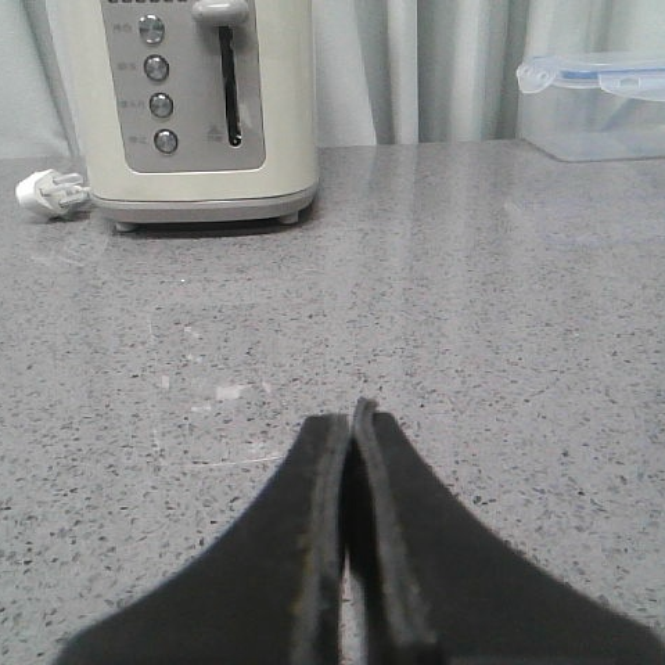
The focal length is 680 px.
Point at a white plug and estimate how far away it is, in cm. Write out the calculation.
Position in the image: (49, 191)
Opposite edges: (51, 169), (54, 217)
Span in the image = sqrt((54 - 51)**2 + (217 - 169)**2) = 48 px
Real span ~ 3.3 cm
Distance from the camera = focal length * real span / span in the image = 680 * 3.3 / 48 = 46.8 cm
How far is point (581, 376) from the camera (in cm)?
27.9
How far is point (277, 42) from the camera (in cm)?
38.8
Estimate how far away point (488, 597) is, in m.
0.065
